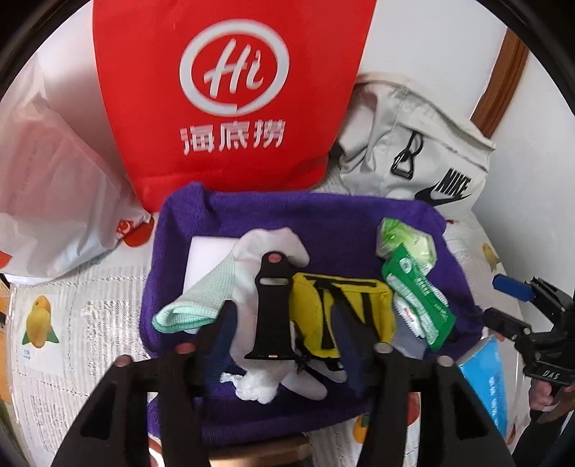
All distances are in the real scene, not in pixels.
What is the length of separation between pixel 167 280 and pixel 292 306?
10.4 cm

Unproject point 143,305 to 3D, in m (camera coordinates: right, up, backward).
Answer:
(-0.110, -0.043, -0.144)

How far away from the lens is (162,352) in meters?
0.125

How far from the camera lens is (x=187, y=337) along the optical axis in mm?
156

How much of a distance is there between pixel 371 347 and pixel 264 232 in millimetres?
134

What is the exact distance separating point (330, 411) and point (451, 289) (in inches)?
8.19

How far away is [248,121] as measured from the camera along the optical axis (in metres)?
0.169

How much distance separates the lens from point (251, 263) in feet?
0.532

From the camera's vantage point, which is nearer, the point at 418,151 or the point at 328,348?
the point at 328,348

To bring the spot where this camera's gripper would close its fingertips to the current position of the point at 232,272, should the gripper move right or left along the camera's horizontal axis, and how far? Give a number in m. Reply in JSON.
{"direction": "left", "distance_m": 0.036}

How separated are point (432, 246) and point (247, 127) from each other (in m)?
0.242

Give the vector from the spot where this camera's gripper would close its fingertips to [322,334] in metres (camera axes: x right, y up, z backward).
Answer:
(0.027, -0.024, -0.013)

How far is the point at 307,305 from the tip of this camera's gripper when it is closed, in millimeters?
25

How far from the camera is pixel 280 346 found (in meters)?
0.123

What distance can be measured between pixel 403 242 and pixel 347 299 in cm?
10.3

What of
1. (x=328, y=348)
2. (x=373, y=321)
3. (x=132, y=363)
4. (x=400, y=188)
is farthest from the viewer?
(x=400, y=188)

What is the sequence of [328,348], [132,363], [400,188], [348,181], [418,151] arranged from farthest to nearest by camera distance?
[348,181] > [400,188] > [418,151] > [328,348] > [132,363]

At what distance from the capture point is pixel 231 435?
10.1 cm

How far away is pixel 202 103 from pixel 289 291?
16.3 centimetres

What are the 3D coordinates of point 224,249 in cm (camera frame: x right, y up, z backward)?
(-4.9, 0.1, -17.8)

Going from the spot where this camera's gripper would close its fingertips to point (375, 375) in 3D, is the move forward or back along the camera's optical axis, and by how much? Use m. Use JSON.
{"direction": "back", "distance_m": 0.066}

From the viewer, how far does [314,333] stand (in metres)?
0.139

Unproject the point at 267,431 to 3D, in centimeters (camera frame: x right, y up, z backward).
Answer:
(-1.0, -11.9, -10.8)

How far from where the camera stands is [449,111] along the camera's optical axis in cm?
18.9

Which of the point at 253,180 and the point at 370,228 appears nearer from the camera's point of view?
the point at 253,180

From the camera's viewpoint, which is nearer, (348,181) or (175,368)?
(175,368)

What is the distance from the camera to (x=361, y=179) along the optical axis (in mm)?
268
